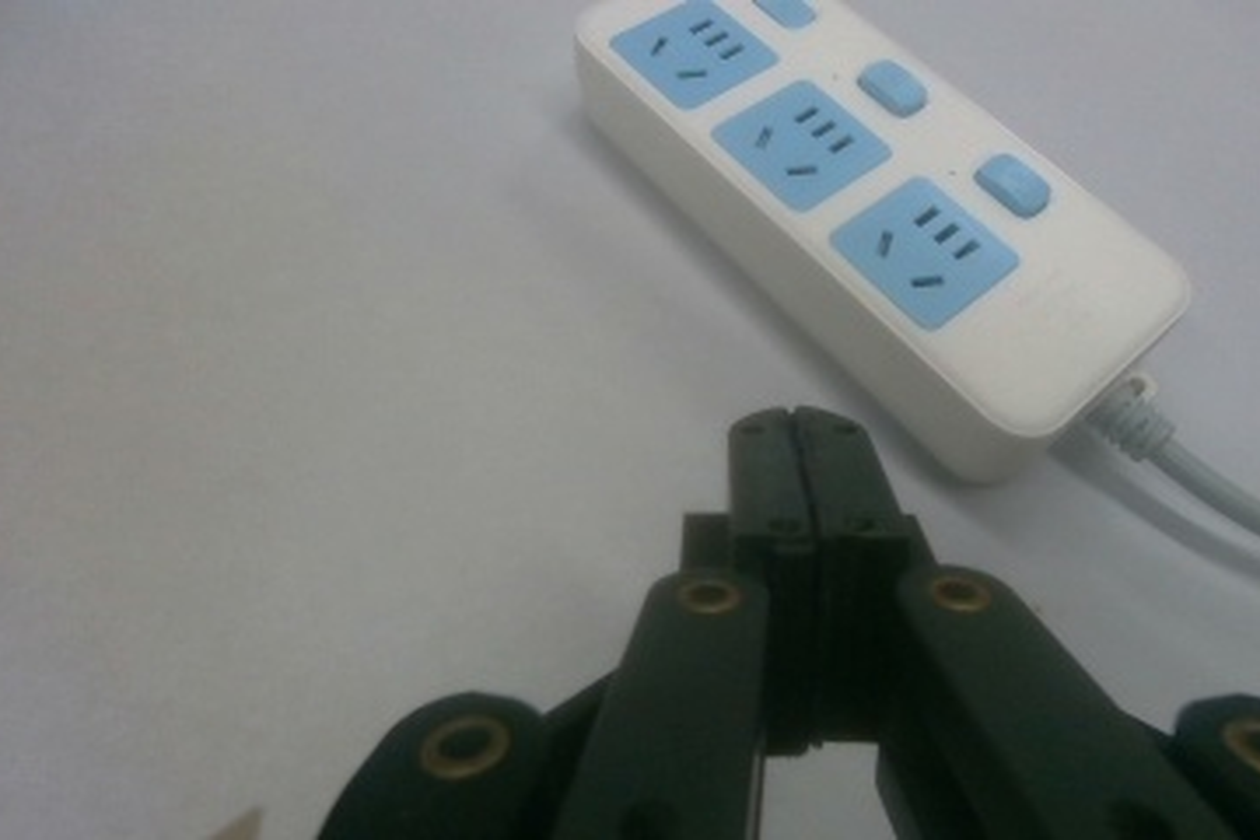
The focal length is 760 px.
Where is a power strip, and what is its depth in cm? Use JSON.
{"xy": [985, 292], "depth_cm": 17.2}
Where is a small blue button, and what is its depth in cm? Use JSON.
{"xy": [1009, 183], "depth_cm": 18.4}
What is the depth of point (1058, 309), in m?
0.172
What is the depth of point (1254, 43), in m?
0.266
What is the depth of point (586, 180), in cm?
21.8
